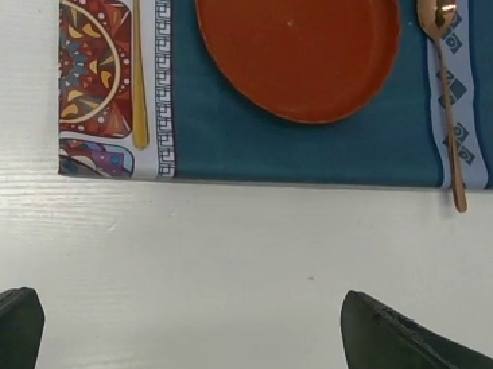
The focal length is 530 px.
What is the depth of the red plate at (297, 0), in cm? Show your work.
True span: about 16.9 cm
Opposite edges: (198, 18), (399, 18)
Span in the image = 399 - 198 = 201 px
Depth = focal length * true span / span in the image = 530 * 16.9 / 201 = 44.6 cm
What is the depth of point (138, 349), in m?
0.392
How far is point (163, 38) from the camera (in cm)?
40.1
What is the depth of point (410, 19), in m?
0.461
